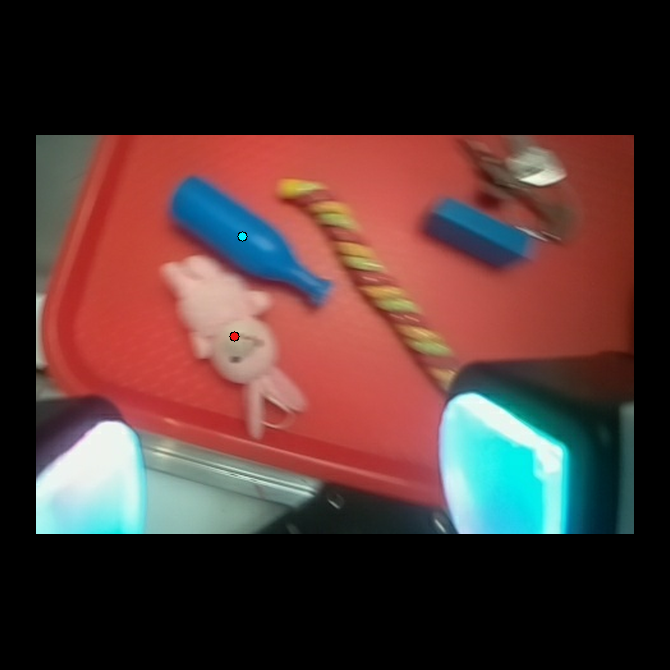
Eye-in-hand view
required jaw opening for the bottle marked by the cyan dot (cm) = 3.3
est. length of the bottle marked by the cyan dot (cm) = 10.9
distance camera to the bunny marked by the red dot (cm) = 22.5
